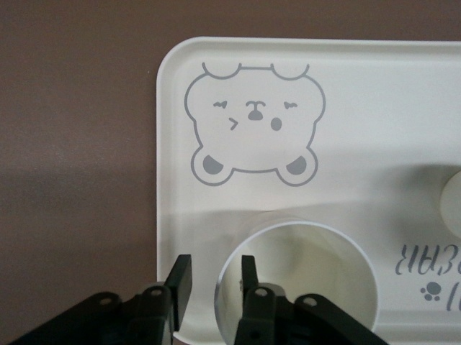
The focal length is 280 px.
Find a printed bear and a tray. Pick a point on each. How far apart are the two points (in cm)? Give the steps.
Printed bear: pixel (255, 115), depth ≈ 20.6 cm
Tray: pixel (333, 133), depth ≈ 20.7 cm
Gap in the image plane ≈ 6.0 cm
Depth gap = 20.7 - 20.6 = 0.1 cm
Straight-line distance = sqrt(gap in the image plane^2 + depth gap^2) = sqrt(6.0^2 + 0.1^2) = 6.0 cm
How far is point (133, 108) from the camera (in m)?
0.207
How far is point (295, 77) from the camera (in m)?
0.205
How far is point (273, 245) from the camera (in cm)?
20.9
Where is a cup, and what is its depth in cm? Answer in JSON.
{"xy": [305, 256], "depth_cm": 20.7}
